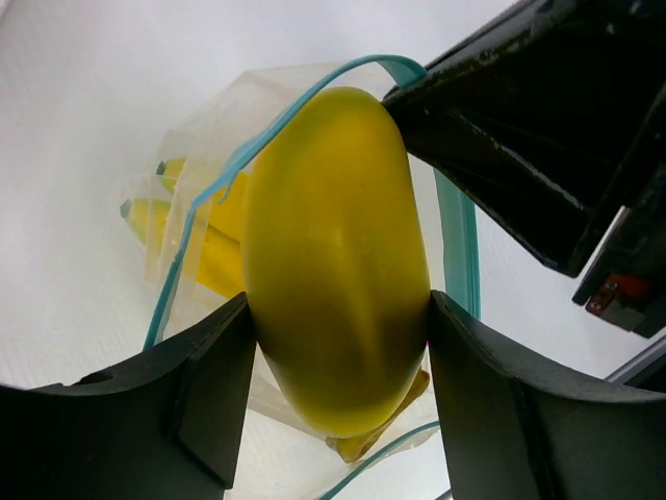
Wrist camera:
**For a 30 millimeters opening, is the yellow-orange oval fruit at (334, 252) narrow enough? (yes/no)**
no

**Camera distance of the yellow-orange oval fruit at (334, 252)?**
10.4 centimeters

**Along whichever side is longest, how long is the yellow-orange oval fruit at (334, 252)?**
9.9 centimeters

